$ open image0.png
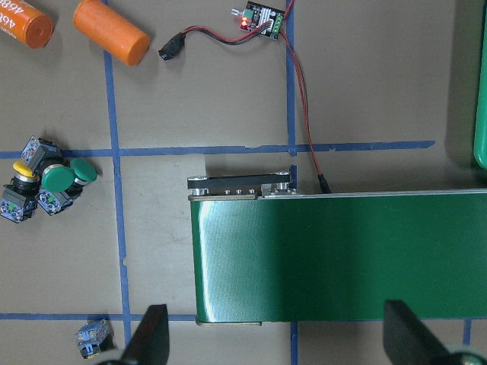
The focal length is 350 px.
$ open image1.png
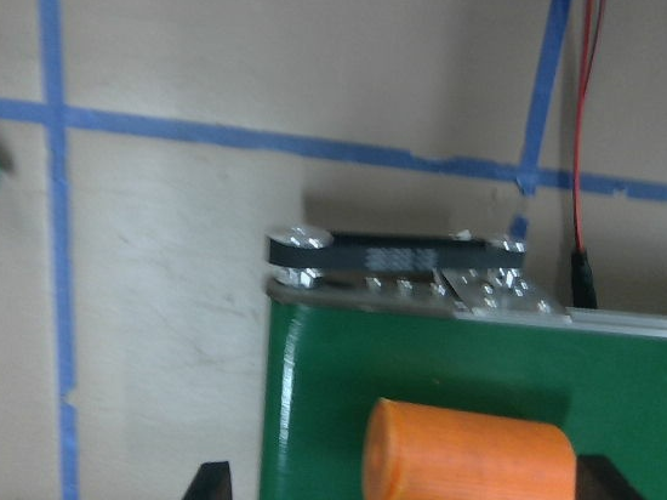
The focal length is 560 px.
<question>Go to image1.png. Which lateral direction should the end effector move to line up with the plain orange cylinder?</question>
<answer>right</answer>
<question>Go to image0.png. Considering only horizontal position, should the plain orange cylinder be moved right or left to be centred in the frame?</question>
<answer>right</answer>
